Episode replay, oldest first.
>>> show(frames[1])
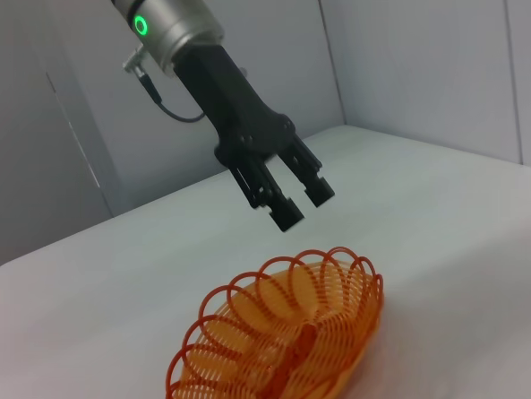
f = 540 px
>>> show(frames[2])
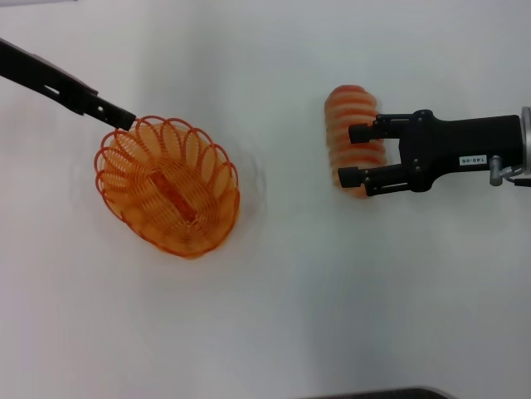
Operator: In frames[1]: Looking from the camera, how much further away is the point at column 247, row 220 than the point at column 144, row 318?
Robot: Around 5.8in.
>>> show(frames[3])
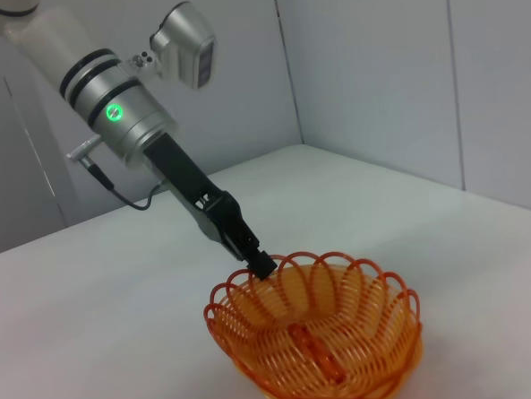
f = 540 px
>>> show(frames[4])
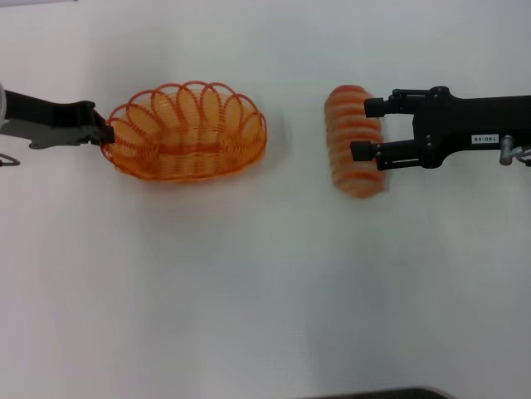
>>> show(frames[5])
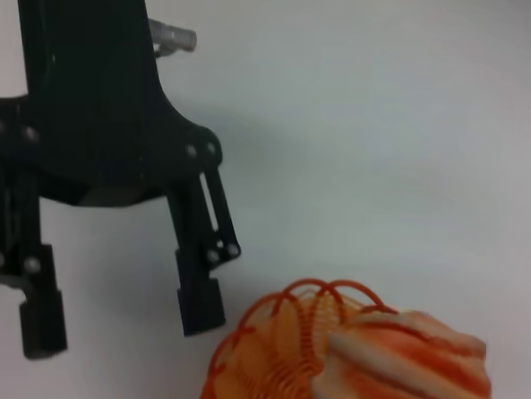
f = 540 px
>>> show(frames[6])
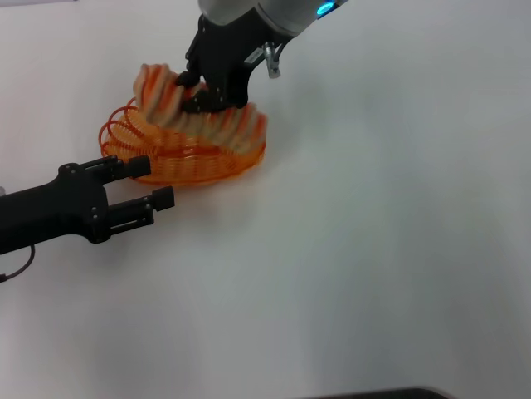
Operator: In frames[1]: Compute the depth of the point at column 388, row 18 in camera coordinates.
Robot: Around 28.7in.
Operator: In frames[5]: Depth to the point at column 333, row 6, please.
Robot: Around 20.5in.
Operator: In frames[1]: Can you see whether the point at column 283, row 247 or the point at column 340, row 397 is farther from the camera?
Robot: The point at column 283, row 247.
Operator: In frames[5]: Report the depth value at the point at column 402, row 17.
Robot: Around 21.2in.
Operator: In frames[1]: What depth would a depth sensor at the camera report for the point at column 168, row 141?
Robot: Around 34.3in.
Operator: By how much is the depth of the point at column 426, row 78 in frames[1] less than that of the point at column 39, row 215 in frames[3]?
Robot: 9.4in.
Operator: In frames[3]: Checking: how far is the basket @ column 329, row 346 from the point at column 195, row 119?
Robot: Around 23.1in.
